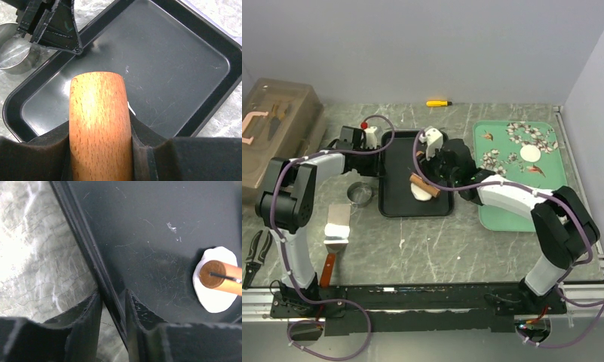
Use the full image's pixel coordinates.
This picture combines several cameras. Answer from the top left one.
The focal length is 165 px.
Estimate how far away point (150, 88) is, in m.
0.272
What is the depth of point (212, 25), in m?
0.272
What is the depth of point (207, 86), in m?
0.271
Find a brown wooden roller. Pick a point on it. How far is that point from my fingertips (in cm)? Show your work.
Where the fingertips would meet: at (106, 110), depth ≈ 14.9 cm
Brown wooden roller: at (98, 98), depth ≈ 8.1 cm
Forward = object depth − fingertip depth = 8.1 − 14.9 = -6.8 cm
Right of the fingertips ≈ -0.1 cm
Down from the fingertips ≈ -1.5 cm
Straight-line distance = √(forward² + right² + down²) = √((-6.8)² + (-0.1)² + (-1.5)²) = 7.0 cm
